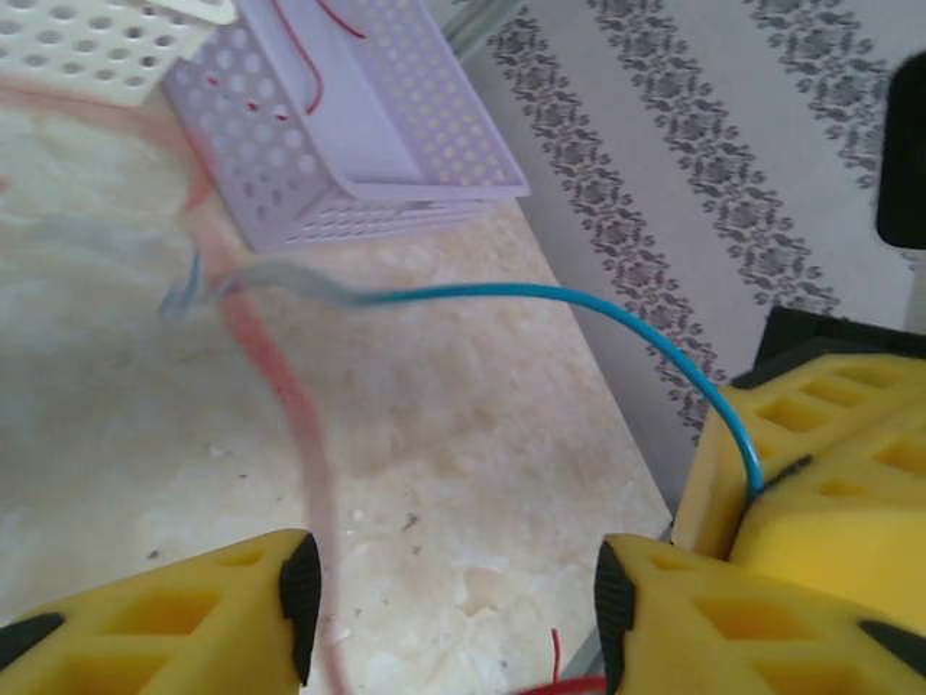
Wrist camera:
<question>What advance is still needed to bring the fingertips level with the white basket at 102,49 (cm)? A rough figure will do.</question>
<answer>21</answer>
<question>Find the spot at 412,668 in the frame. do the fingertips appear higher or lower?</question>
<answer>higher</answer>
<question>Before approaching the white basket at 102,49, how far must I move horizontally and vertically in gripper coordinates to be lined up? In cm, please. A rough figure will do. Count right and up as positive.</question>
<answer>(-16, 8)</answer>
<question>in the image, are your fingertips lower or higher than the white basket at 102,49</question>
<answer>lower</answer>
